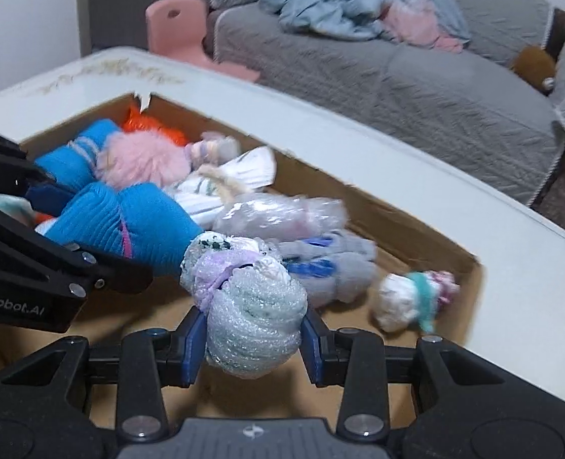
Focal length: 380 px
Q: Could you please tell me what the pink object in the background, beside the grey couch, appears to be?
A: It appears to be a small pink chair.
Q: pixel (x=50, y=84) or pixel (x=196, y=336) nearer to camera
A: pixel (x=196, y=336)
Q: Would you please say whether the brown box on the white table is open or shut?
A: Open
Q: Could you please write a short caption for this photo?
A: Black gripper holding a shiny, pale bundle
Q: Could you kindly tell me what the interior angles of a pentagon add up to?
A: 540 degrees
